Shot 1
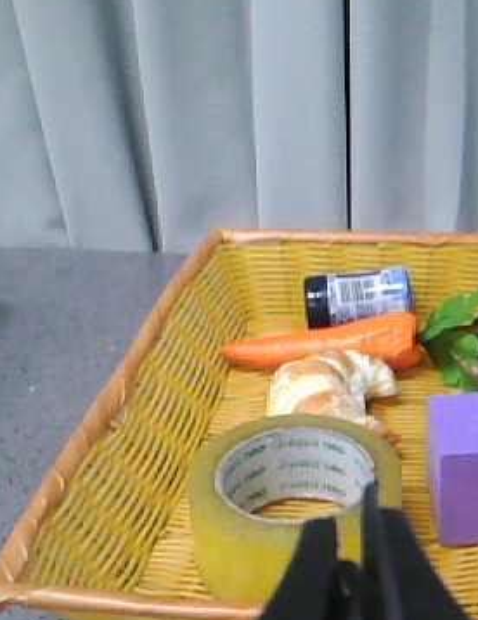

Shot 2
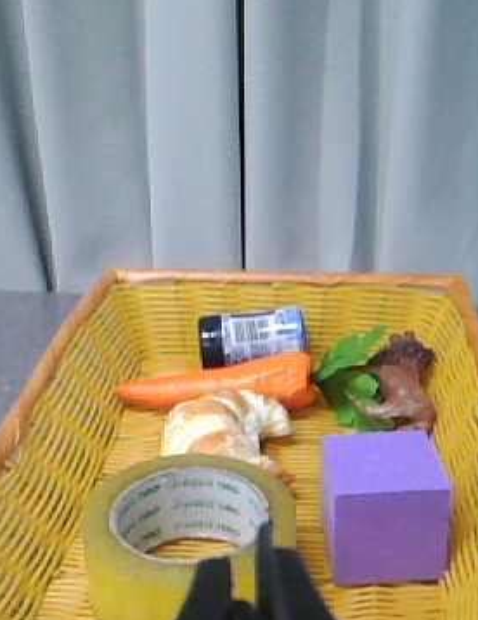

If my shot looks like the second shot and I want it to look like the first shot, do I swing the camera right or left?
Left.
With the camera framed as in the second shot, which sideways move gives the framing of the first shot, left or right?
Left.
